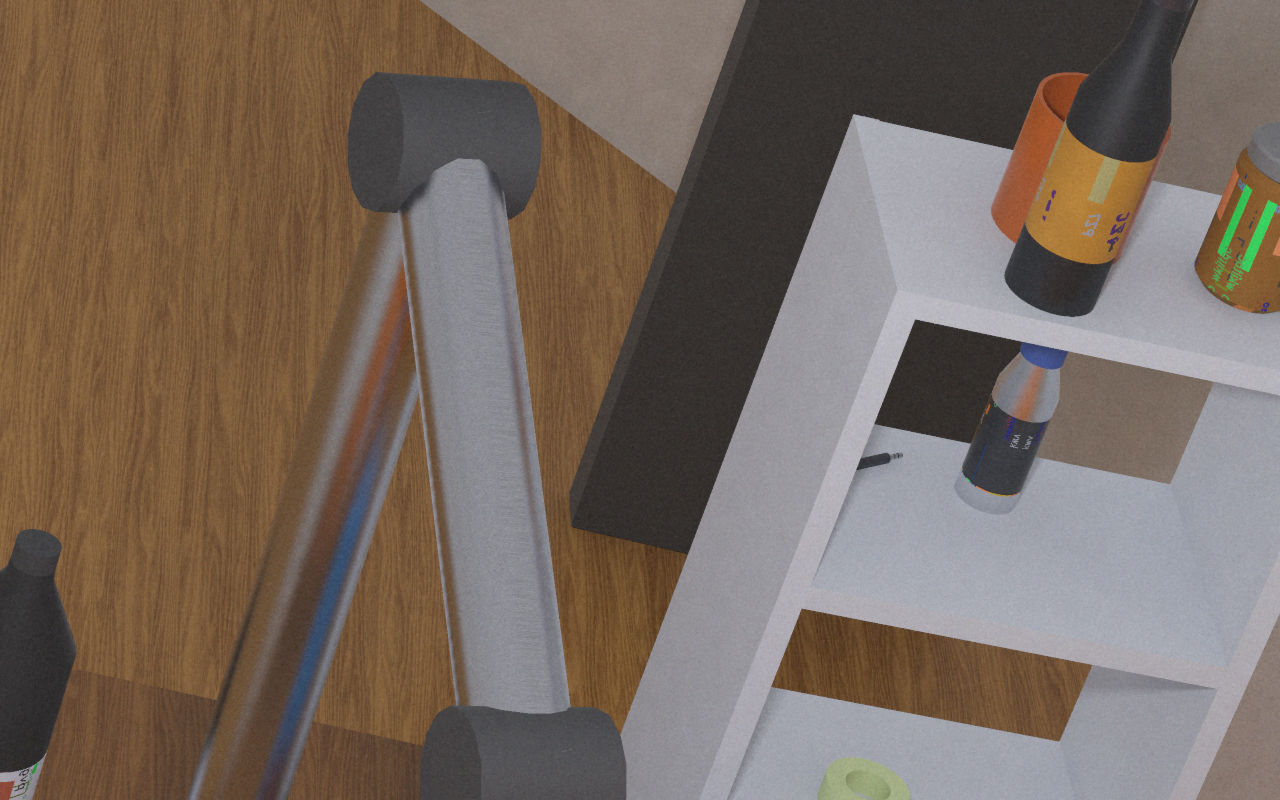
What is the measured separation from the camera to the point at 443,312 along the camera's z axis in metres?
3.13

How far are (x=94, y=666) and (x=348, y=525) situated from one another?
213.6 cm

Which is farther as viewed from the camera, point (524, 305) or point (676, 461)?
point (524, 305)

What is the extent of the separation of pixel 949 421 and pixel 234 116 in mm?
1072

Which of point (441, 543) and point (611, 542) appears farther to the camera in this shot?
point (611, 542)

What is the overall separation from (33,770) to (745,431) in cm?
52.1

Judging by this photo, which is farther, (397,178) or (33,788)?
(33,788)

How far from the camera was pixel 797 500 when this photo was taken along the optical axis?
3394 mm

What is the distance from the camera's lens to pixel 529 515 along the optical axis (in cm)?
307.7

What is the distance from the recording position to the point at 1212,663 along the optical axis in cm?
346.1

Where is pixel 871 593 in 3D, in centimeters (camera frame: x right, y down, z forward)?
(14.7, 12.3, 340.8)

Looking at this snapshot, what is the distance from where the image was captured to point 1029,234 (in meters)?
3.30

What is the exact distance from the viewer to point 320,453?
329.7cm

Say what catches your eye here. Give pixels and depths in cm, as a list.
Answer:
- bottle (1011, 430): 349.6 cm

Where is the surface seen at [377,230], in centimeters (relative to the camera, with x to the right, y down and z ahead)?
(-15.8, -10.2, 322.3)

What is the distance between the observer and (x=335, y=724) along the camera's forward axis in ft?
17.90

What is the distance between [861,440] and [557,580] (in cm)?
248.0

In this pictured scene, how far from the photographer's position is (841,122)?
5.62 meters
